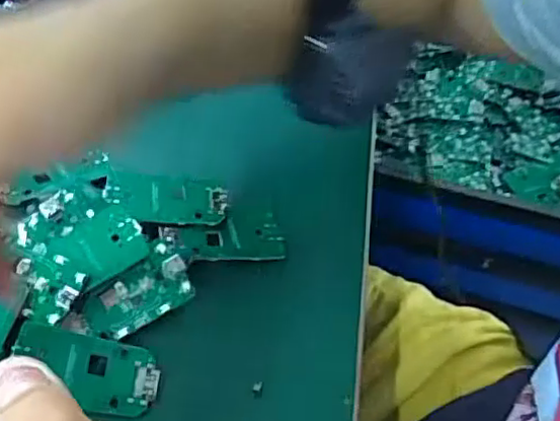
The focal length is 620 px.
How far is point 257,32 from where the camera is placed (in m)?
0.240

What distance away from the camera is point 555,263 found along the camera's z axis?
66.0 cm

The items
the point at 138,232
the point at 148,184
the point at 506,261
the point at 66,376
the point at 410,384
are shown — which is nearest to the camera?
the point at 66,376

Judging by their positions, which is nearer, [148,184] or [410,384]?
[148,184]

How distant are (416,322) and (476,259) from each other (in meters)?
0.196

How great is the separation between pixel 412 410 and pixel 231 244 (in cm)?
20.6

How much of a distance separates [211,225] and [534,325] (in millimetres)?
499

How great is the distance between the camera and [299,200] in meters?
0.333

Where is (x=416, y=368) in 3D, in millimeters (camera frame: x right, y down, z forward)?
(92, 110, 465)

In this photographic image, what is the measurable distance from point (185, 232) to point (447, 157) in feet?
1.361

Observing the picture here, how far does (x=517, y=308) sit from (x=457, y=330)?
0.745 ft

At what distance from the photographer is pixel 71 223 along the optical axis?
28.8cm

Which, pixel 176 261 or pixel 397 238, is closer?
pixel 176 261

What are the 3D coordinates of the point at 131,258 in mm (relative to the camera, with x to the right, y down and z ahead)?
(-69, 22, 279)

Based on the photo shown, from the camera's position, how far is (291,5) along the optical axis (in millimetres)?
246

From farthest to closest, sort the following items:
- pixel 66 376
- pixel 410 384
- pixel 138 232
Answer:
1. pixel 410 384
2. pixel 138 232
3. pixel 66 376

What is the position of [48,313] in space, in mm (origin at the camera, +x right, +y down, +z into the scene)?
(-103, 46, 264)

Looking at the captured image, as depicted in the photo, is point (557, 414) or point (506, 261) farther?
point (506, 261)

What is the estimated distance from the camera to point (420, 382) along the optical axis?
0.457m

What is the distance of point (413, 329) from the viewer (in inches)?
19.37

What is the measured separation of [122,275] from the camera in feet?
0.915

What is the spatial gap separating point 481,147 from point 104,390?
52.8 centimetres

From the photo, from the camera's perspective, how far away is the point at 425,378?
0.460 m
